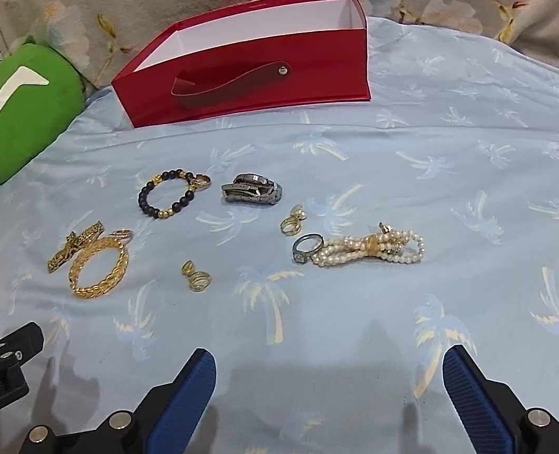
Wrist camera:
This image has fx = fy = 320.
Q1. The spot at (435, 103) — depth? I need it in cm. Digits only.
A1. 35.3

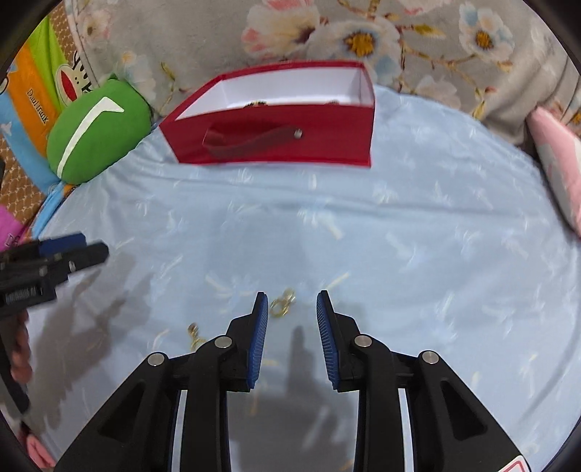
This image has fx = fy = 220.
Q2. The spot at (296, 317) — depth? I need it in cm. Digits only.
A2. 17.2

